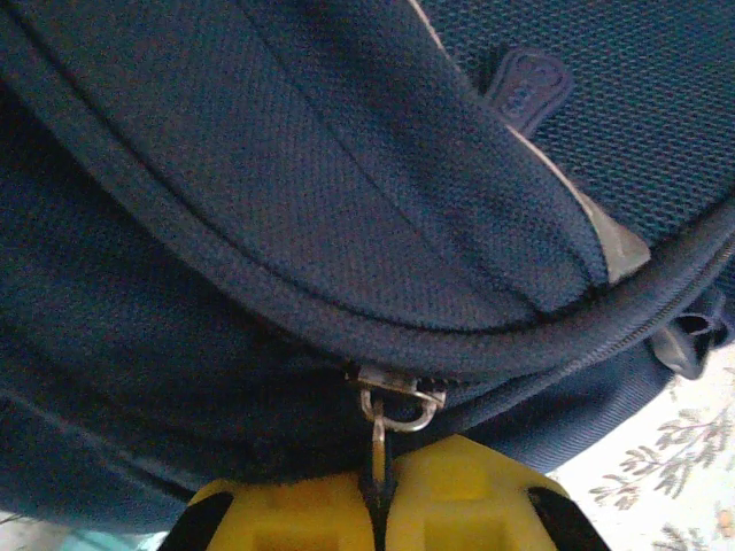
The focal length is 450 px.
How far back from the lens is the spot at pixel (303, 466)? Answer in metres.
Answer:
0.072 metres
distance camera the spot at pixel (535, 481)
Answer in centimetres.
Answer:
6.5 centimetres
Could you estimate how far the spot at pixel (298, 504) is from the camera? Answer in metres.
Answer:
0.061 metres
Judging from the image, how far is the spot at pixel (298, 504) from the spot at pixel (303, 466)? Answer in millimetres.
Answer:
11 millimetres
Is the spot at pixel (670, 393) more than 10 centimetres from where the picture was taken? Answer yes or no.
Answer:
yes
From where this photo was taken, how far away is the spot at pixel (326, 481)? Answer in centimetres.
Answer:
6.9 centimetres
